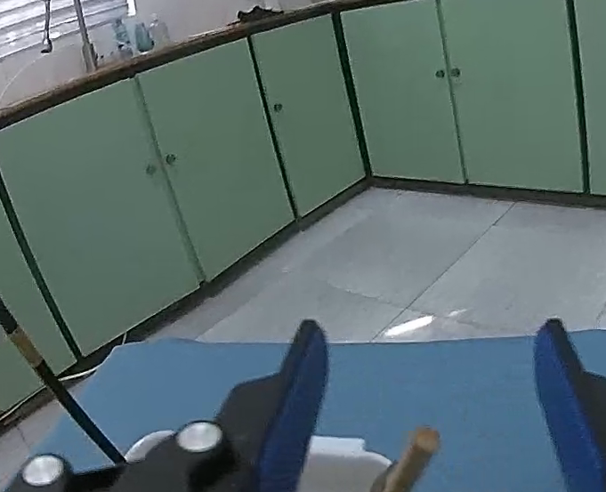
### Pixel (x=163, y=192): less than 11 feet from camera? True or false?
true

### Between pixel (x=265, y=481) and pixel (x=559, y=158), which is further from where the shot was taken?
pixel (x=559, y=158)

### How much distance separates the camera from pixel (x=424, y=282)?
5.0 feet

### How much distance lies between pixel (x=163, y=192) and pixel (x=505, y=97), point to point?
3.7 feet

### What's the depth to pixel (x=16, y=296)?
4.5 feet

### Under 10 feet from the camera, pixel (x=505, y=97)? True or false?
true

### What's the depth to pixel (x=515, y=17)?
4.8 feet

